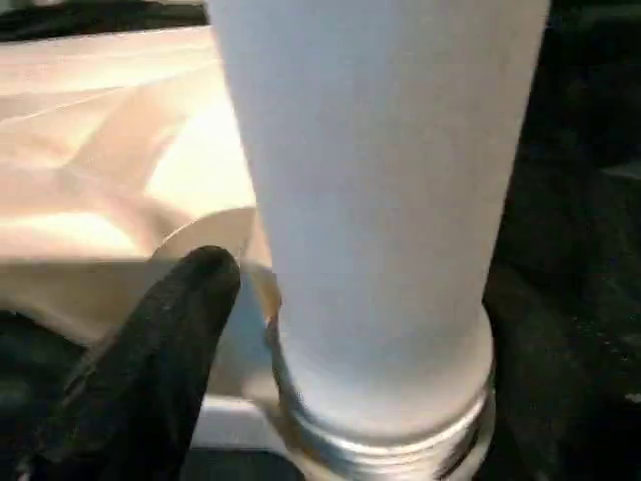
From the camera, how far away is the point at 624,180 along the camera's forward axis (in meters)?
0.22

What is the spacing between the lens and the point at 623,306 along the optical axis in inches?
6.29

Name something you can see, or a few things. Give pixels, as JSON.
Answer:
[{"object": "threaded collar", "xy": [393, 460]}]

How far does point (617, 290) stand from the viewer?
16.6 centimetres
